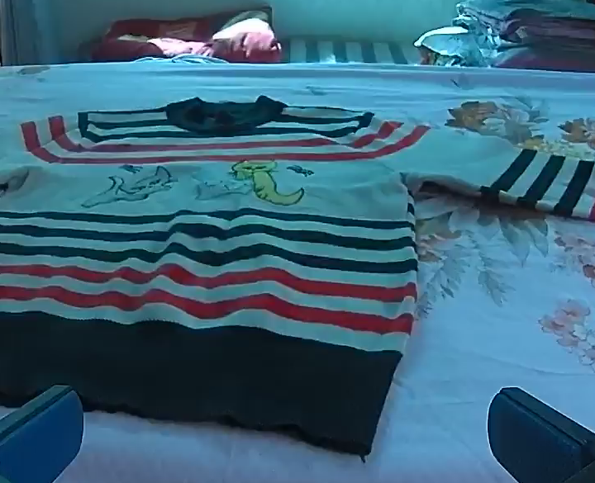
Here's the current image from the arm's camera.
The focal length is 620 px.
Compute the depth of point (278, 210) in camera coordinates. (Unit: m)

0.582 metres.

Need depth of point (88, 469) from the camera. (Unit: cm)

33.4 centimetres.

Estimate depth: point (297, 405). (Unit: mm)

371 millimetres.

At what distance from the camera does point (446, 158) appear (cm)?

69.0 centimetres.

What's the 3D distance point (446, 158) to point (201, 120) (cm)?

31.7 centimetres.

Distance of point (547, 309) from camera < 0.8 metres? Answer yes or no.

Yes.

